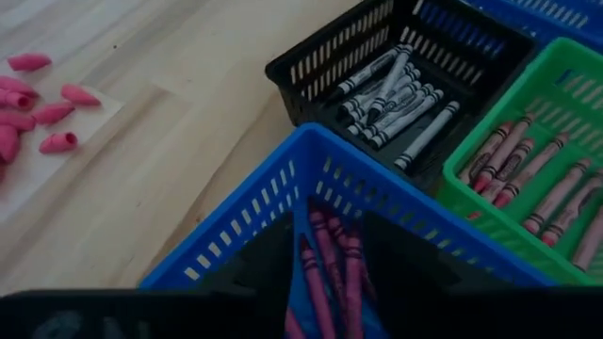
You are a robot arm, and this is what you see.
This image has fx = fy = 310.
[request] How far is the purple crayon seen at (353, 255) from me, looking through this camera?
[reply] 17.3cm.
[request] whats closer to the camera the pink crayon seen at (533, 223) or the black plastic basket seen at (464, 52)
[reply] The pink crayon.
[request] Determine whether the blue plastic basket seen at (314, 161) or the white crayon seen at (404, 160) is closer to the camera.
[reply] The blue plastic basket.
